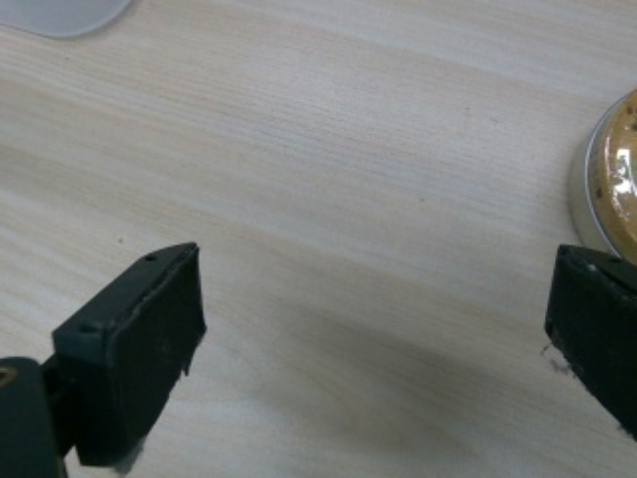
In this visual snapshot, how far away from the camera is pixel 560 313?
0.290ft

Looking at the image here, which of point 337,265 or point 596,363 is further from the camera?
point 337,265

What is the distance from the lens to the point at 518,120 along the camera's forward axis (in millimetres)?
148

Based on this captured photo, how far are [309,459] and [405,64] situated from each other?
0.454 feet

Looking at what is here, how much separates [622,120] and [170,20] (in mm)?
166

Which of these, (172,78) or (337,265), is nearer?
(337,265)

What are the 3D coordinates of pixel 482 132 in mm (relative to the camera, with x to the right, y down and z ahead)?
(57, -37, 148)

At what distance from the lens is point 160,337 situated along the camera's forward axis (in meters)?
0.08

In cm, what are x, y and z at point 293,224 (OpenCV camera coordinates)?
(-0.8, -0.5, 14.9)

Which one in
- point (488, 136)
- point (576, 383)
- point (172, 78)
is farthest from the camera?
point (172, 78)

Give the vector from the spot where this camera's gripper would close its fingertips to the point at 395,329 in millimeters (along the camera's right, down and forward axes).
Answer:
(11, 22, 25)

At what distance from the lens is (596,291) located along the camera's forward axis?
0.08m

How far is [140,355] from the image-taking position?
7.0cm

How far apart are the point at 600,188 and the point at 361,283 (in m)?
0.07

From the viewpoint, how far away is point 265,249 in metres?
0.15

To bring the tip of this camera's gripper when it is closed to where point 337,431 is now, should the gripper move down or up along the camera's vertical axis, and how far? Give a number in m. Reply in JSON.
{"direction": "down", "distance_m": 0.052}

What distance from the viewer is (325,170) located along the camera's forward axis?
0.500 ft

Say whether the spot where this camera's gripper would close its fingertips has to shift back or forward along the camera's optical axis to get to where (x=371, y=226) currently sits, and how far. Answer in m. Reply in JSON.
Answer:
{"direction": "forward", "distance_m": 0.034}

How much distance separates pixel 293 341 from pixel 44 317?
8.8cm

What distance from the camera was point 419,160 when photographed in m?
0.15

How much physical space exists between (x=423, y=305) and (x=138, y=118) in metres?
0.13

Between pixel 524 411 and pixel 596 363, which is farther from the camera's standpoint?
pixel 524 411

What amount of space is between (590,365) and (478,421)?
58 mm

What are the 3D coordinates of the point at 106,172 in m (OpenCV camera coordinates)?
(-0.078, -0.025, 0.163)

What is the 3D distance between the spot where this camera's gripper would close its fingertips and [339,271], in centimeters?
3.3

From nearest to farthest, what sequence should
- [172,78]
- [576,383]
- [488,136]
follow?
[576,383] → [488,136] → [172,78]

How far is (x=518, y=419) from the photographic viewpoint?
0.415ft
